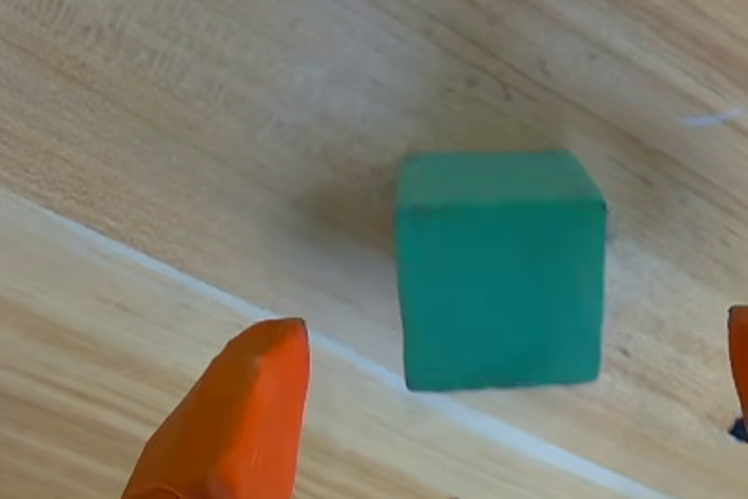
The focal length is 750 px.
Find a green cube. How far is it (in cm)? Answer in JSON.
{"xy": [499, 231], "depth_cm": 14.1}
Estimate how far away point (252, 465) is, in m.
0.109
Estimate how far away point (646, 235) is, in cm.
18.5
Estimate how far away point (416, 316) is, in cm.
14.6
